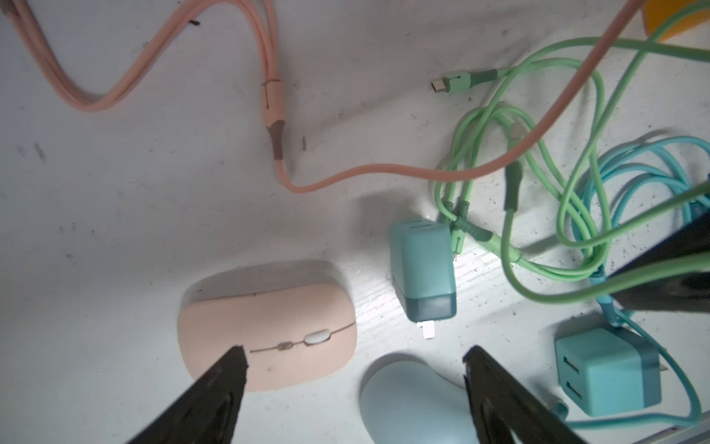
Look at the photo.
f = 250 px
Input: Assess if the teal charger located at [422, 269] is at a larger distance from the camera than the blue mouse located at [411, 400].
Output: No
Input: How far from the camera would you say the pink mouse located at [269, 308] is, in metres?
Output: 0.14 metres
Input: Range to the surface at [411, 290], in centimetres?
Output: 13 centimetres
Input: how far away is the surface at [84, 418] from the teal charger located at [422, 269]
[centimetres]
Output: 25 centimetres
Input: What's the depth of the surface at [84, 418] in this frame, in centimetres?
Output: 17 centimetres
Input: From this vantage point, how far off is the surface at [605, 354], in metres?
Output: 0.16 metres
